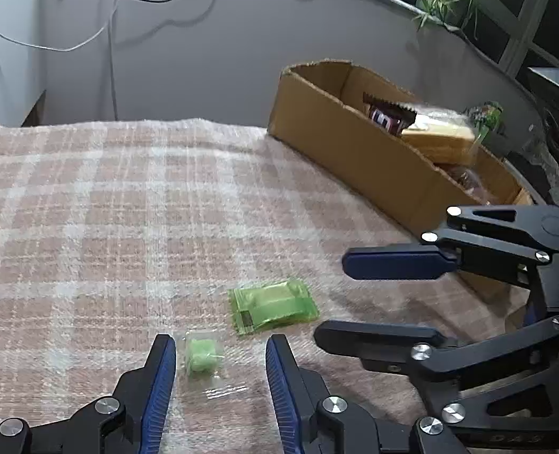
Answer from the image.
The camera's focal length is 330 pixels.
> Would you say the checked cloth near (42, 236) sits under 200 millimeters away from the camera?
yes
> What depth does the camera see the packet near (273, 305) at?
Maybe 164 millimeters.
> Find the real distance, not the image one, between the packet near (273, 305) and the spot at pixel (158, 238).
Looks like 74 millimeters.
> Work out how far the open cardboard box near (355, 157) is from the camera's viewpoint.
Depth: 253 millimeters.
> distance from camera to the spot at pixel (419, 333)?
Roughly 112 millimeters from the viewpoint.
> Please tell me whether the spot at pixel (83, 341) or the spot at pixel (400, 37) is farther from the camera.
The spot at pixel (400, 37) lies farther out.
> Depth order question: does the spot at pixel (380, 167) come after the spot at pixel (312, 411) going away from the camera?
yes
> How far away from the viewer does the spot at pixel (158, 238) sit?
Roughly 175 millimeters.
